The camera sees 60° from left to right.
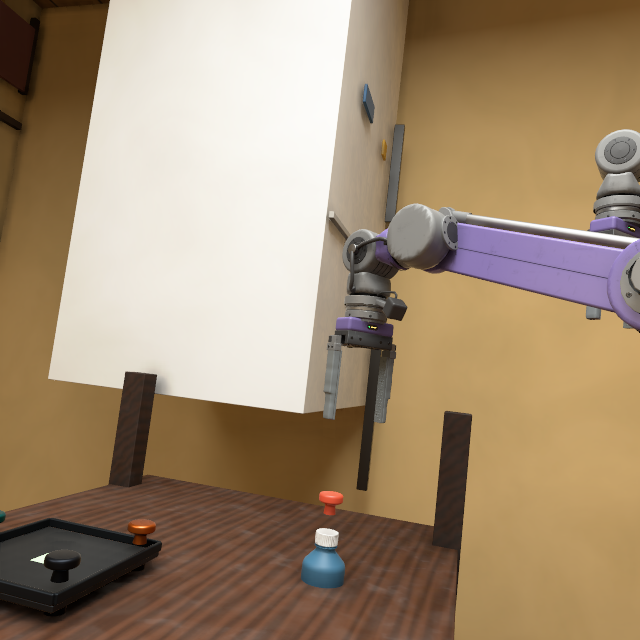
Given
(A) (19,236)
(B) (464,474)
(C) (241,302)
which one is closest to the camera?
(B) (464,474)

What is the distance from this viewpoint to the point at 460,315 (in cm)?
190.1

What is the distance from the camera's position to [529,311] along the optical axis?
184.5 centimetres

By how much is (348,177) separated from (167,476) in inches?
54.06

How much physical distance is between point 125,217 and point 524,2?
1645 millimetres

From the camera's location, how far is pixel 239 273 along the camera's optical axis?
123.4 cm

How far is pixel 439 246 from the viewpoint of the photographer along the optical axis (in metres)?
0.72

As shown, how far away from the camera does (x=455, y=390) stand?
1.87 m

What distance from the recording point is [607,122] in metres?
1.86

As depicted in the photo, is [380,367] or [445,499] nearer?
[380,367]

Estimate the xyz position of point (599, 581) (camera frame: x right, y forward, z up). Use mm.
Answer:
(864, 1694, -808)

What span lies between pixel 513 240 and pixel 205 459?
5.481ft

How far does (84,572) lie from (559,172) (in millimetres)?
1837

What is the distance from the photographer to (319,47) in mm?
1255

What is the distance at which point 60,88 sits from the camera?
8.111ft

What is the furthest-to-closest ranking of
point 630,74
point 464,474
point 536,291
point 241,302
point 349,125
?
point 630,74, point 349,125, point 241,302, point 464,474, point 536,291

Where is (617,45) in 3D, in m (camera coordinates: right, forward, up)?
(1.022, 1.882, 0.943)

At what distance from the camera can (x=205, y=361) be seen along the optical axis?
4.028 ft

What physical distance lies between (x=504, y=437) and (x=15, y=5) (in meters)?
2.71

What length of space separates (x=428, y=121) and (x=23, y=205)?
5.858 ft

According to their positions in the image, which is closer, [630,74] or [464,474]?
[464,474]

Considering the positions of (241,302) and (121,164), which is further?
(121,164)

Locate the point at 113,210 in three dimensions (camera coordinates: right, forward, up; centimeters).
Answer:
(-50.5, 134.0, 26.8)
